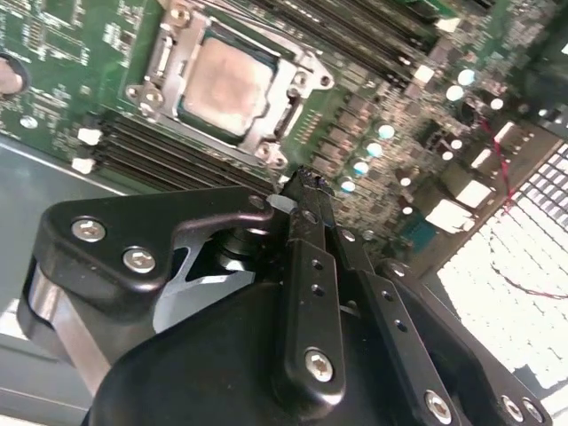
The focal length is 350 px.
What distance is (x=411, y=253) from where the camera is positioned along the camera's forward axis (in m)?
0.25

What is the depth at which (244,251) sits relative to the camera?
109 millimetres

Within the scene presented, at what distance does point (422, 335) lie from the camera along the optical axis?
9.9cm

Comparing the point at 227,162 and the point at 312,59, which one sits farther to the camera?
the point at 227,162

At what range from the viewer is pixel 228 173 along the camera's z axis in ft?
0.74

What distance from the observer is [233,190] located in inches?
4.31

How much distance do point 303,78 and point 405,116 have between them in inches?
2.56

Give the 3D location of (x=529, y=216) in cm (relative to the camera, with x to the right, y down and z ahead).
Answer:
(12.7, 0.3, 18.0)

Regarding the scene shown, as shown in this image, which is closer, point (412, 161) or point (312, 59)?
point (312, 59)

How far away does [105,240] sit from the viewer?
69 mm

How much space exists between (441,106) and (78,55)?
0.20m

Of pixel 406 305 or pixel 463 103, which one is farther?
pixel 463 103

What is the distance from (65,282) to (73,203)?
17mm

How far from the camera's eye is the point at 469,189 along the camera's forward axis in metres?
0.20

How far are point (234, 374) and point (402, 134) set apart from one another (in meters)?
0.19

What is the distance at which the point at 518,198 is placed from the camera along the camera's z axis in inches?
7.42

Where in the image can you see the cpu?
[232,83]

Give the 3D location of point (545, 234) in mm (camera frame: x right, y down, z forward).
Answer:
(126, 11, 167)
